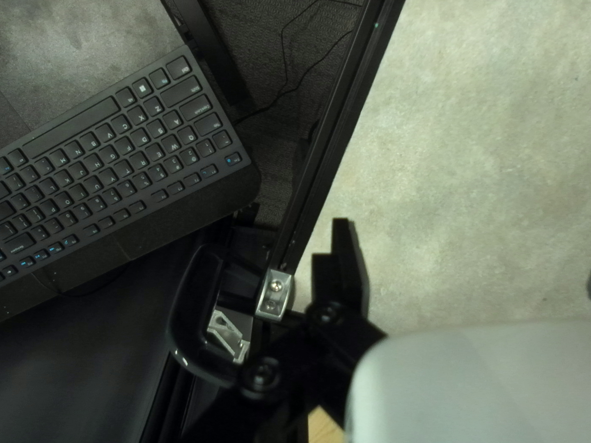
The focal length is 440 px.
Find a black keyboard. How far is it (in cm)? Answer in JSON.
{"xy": [145, 145], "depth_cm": 44.0}
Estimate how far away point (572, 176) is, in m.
0.292
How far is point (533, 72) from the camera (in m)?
0.262
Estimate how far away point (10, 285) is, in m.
0.518
